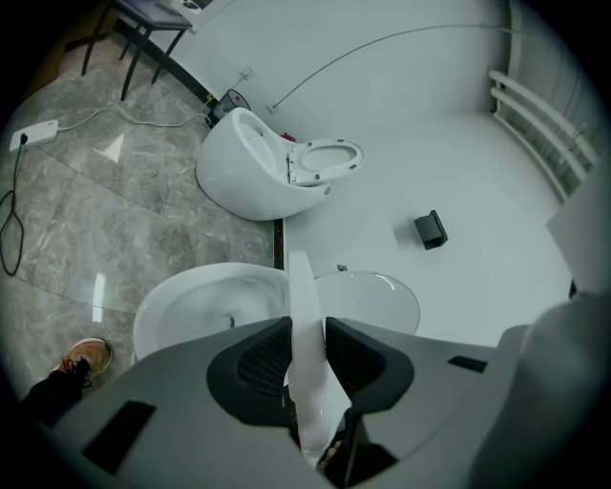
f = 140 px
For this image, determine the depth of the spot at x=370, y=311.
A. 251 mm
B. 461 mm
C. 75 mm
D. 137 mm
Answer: B. 461 mm
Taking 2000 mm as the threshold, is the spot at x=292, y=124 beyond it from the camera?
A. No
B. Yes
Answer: A. No
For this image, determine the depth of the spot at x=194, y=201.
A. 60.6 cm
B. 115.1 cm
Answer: A. 60.6 cm
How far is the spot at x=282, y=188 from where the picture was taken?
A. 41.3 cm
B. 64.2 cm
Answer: B. 64.2 cm
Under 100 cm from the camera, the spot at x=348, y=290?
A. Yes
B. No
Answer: A. Yes
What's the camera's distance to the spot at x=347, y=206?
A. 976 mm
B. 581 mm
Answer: A. 976 mm
